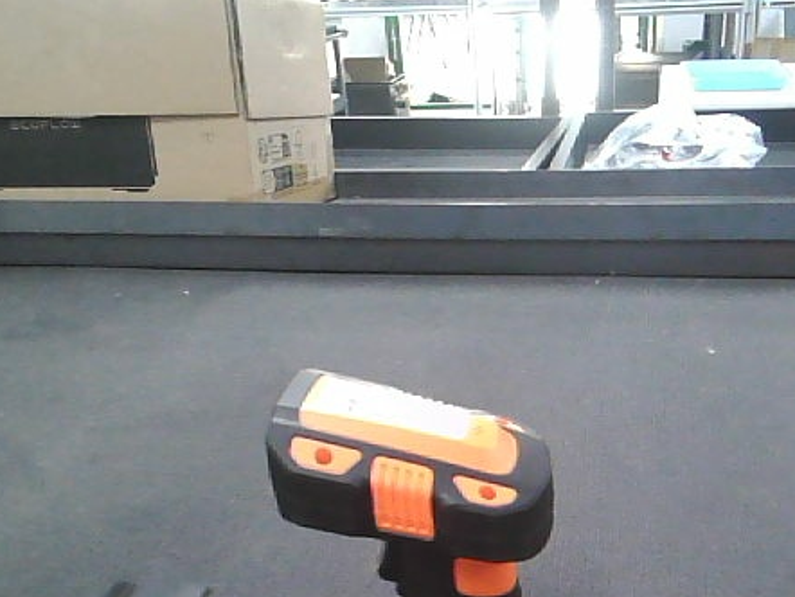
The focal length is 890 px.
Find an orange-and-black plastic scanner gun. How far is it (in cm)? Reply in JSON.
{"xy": [437, 481], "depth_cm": 30.1}
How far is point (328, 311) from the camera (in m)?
0.873
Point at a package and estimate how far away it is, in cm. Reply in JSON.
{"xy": [664, 135], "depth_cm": 155.9}
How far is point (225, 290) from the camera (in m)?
0.941
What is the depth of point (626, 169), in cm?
112.3
